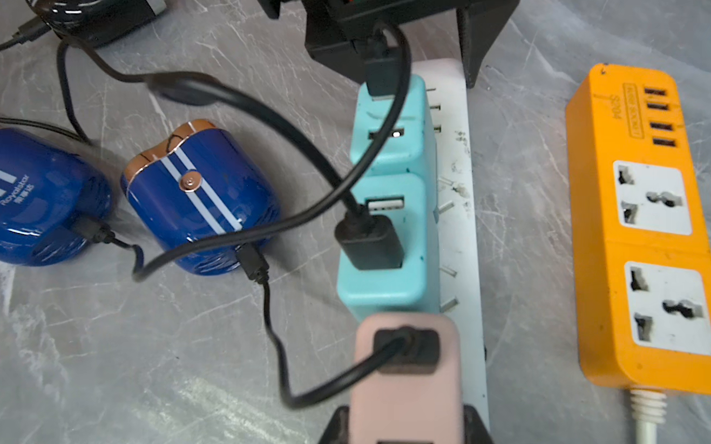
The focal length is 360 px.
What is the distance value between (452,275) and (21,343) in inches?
8.03

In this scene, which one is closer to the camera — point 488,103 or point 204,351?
point 204,351

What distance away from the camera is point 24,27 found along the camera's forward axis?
0.250 meters

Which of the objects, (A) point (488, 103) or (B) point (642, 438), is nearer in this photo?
(B) point (642, 438)

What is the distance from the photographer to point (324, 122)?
0.227 m

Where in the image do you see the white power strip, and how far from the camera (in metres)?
[459,216], 0.163 metres

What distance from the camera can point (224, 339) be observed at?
0.185 m

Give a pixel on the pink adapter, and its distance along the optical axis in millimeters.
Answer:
(403, 396), 81 millimeters

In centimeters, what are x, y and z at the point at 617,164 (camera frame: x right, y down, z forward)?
(13.1, -2.7, 16.4)

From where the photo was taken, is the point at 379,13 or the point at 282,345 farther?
the point at 282,345

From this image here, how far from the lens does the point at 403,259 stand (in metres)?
0.103

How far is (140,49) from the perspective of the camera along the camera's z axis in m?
0.260

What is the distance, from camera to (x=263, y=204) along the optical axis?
184mm

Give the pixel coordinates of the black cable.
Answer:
[280,350]

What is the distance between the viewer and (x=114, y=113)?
24.2 centimetres

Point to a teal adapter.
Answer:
(387, 289)

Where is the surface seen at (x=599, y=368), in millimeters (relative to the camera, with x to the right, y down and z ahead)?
(107, 60, 146)

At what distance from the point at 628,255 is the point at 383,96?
127 mm

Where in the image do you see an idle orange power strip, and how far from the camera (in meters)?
[644, 228], 0.151 meters

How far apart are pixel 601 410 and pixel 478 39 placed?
0.542ft

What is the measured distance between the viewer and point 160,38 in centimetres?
26.3

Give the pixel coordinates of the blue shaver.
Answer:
[201,195]

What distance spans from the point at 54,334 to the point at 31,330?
1.1 cm
